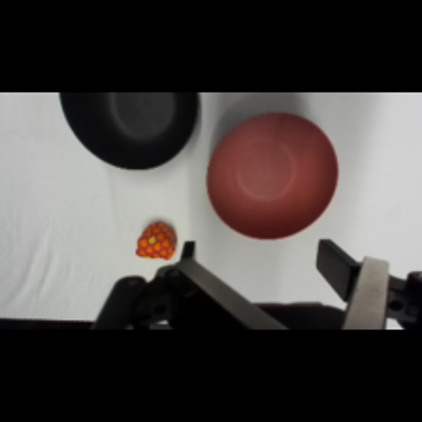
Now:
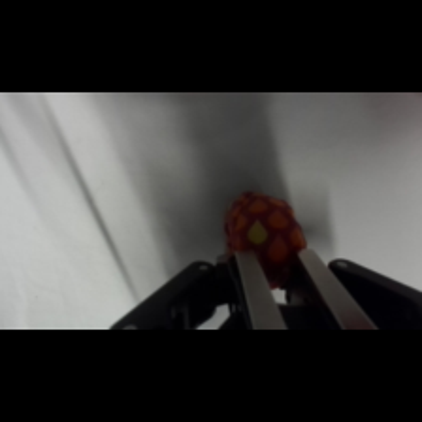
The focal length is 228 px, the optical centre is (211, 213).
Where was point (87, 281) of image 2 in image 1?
[81, 230]
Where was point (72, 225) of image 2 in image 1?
[82, 206]
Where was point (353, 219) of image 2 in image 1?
[196, 239]
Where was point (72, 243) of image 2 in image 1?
[80, 213]
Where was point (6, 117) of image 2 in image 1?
[69, 158]
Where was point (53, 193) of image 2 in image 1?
[78, 191]
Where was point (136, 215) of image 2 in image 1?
[110, 211]
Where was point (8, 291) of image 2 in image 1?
[45, 223]
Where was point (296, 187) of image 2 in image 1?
[176, 220]
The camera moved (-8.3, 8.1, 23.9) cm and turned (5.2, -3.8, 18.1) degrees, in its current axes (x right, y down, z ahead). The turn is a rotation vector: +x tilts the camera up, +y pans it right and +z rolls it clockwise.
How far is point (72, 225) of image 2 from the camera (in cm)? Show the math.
In image 1: (82, 206)
Lens distortion: small
Corrected for the turn = (82, 206) rotated by (-5.2, 3.8, -18.1) degrees = (107, 263)
Parallax in y = 263 - 225 = 38 px
Pixels from centre = 263 - 213 = 50 px
Depth = (focal length * move down - pixels from centre * move ahead) / parallax = (228 * 8.1 - 50 * 23.9) / 38 = (1846.8 - 1195) / 38 = 651.8 / 38 = 17.2 cm
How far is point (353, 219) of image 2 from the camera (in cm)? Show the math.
In image 1: (196, 239)
Lens distortion: small
Corrected for the turn = (196, 239) rotated by (-5.2, 3.8, -18.1) degrees = (223, 261)
Parallax in x = 223 - 353 = -130 px
Pixels from centre = 223 - 211 = 12 px
Depth = (focal length * move right - pixels from centre * move ahead) / parallax = (228 * (-8.3) - 12 * 23.9) / (-130) = (-1892.4 - 286.8) / (-130) = -2179.2 / (-130) = 16.8 cm
